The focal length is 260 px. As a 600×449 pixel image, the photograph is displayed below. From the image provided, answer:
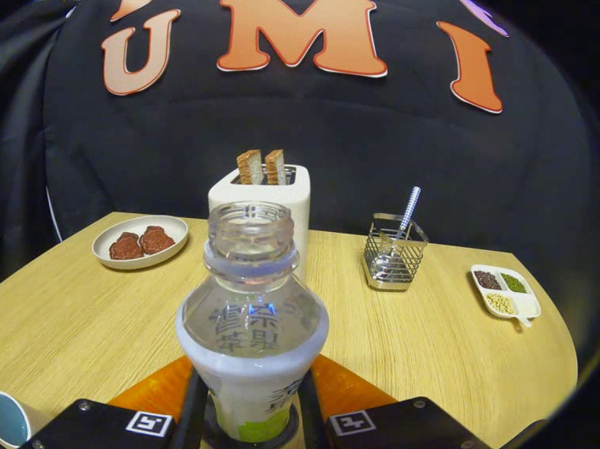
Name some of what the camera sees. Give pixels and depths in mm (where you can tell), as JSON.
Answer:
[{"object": "table", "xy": [73, 324], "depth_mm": 217}, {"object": "cup", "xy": [5, 419]}, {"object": "dark coaster", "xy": [247, 447]}, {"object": "uncapped bottle", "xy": [251, 324], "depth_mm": 80}]

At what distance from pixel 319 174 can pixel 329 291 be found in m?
0.272

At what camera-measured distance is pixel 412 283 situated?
391 millimetres

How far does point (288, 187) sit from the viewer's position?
0.896 ft

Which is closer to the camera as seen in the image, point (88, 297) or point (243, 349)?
point (243, 349)

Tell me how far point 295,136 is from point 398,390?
49.5 centimetres

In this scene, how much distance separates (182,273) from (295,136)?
0.359 metres

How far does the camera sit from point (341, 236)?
0.559 m

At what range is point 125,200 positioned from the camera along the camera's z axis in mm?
636

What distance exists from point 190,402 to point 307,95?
1.740 ft

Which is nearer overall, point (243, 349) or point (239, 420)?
point (243, 349)

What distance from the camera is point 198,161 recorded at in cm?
54.5

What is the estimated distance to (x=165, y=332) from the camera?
24.5 cm

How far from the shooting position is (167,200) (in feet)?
1.993

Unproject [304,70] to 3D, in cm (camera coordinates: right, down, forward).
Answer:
(2.5, -34.6, 42.3)

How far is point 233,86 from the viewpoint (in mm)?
455

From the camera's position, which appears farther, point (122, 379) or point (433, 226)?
point (433, 226)

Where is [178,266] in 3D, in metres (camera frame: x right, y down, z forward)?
(-0.200, 0.078, 0.390)
